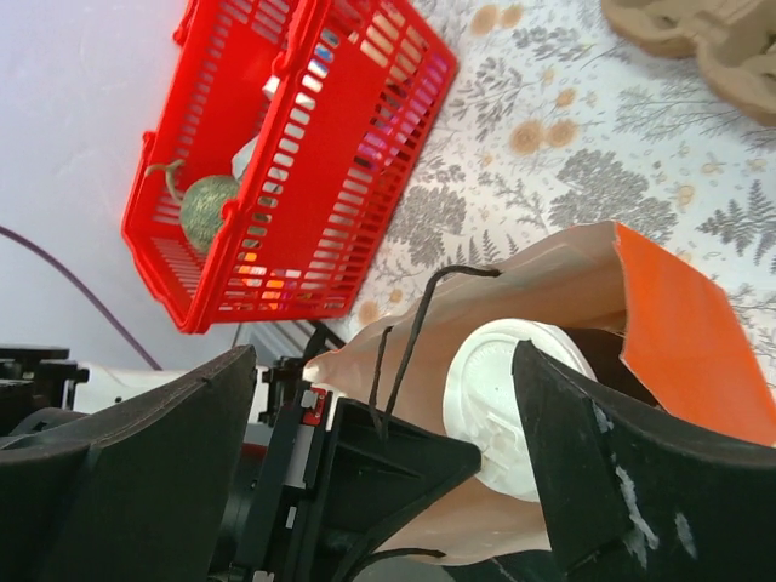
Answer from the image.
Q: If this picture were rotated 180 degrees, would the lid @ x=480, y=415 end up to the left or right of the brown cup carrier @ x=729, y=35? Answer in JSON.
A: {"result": "right"}
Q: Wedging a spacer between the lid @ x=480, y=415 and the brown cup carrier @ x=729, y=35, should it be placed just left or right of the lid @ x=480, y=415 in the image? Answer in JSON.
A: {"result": "right"}
